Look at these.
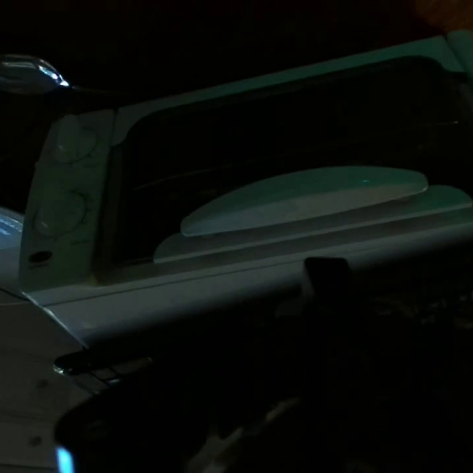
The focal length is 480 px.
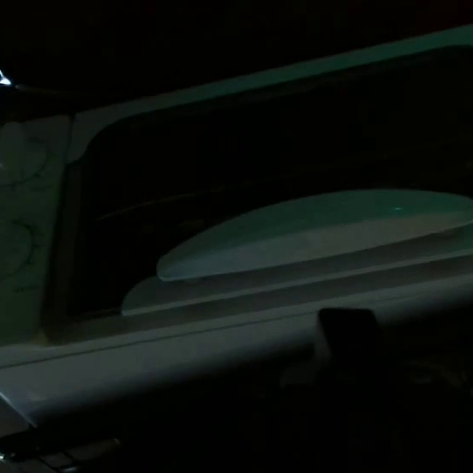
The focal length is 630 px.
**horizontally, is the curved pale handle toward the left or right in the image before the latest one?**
right

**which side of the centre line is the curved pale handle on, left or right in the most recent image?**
right

